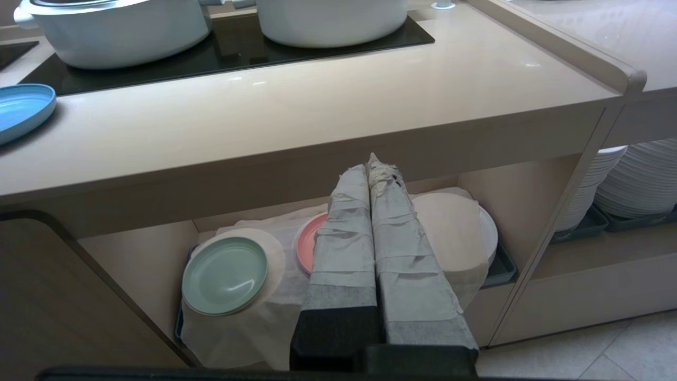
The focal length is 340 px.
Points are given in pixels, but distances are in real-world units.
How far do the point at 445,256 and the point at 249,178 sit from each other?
0.52 metres

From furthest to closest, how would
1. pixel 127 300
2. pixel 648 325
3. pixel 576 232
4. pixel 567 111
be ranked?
1. pixel 648 325
2. pixel 576 232
3. pixel 127 300
4. pixel 567 111

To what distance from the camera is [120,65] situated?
2.061ft

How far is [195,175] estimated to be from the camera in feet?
1.37

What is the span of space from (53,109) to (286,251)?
512mm

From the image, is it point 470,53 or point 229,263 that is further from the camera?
point 229,263

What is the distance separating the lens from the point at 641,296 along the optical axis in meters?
0.97

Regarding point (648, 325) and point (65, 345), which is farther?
point (648, 325)

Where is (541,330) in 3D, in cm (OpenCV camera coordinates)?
(61.9, 42.3, 102.2)

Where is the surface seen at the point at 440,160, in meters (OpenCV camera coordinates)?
(0.141, -0.045, 0.476)

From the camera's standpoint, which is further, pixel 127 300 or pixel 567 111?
pixel 127 300

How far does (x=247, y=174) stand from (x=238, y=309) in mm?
397

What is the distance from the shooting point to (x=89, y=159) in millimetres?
432

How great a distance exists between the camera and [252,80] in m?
0.57

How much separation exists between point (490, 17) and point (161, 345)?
96.9 cm

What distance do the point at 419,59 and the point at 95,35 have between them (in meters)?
0.57

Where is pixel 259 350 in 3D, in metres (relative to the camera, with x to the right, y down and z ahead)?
(-0.181, 0.353, 0.751)

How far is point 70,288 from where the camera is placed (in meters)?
0.52

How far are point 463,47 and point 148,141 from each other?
0.54 metres

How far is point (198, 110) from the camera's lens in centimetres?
50.6

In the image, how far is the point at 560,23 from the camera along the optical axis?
2.233 ft

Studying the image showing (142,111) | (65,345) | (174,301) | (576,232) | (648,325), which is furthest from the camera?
(648,325)

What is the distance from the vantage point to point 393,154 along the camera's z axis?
17.65 inches
